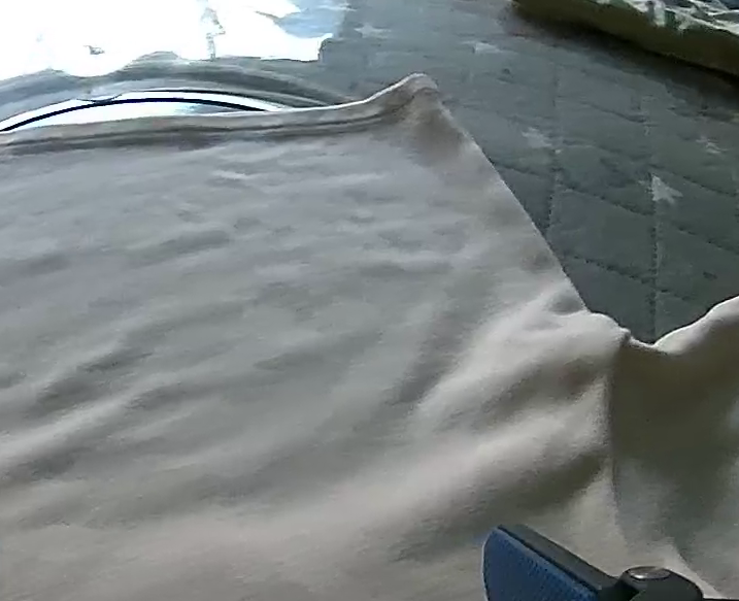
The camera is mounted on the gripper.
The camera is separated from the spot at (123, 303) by 0.257 m.
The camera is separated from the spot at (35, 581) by 0.172 m.
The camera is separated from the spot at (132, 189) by 0.308 m.
